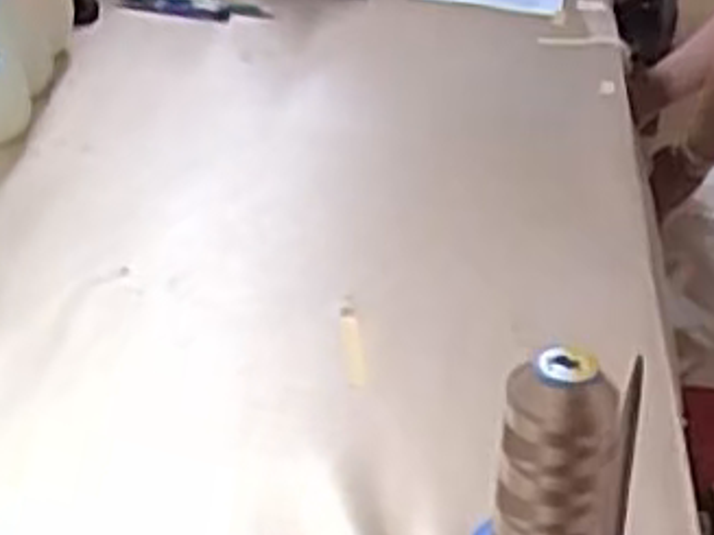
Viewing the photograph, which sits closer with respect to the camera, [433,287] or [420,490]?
[420,490]

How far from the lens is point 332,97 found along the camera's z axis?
1.003 metres

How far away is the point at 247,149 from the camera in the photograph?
0.925 m

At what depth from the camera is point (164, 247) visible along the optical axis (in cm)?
80.8

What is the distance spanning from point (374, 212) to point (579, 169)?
0.169 meters

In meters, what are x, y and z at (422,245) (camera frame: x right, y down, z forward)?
(0.041, -0.014, 0.836)

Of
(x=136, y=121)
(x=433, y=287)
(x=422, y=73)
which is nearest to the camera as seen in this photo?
(x=433, y=287)

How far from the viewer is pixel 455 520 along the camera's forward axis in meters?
0.632

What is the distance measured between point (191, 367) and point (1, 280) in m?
0.138

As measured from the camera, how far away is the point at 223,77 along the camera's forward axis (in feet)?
3.390

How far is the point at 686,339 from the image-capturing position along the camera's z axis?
163.6 cm

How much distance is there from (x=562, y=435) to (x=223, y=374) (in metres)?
0.236

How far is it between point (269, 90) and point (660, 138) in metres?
0.687

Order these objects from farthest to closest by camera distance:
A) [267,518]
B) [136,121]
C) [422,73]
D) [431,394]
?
[422,73] → [136,121] → [431,394] → [267,518]

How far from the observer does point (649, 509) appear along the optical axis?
63.5cm

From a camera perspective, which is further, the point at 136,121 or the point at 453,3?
the point at 453,3

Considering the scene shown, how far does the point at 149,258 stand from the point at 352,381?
155mm

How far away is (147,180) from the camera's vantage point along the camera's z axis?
869 millimetres

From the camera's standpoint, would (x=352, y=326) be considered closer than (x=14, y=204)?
Yes

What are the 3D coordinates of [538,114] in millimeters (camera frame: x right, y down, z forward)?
(136, -115, 998)

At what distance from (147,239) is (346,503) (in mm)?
238

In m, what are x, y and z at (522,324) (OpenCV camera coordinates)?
(0.095, 0.032, 0.770)

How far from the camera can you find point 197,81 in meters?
1.016
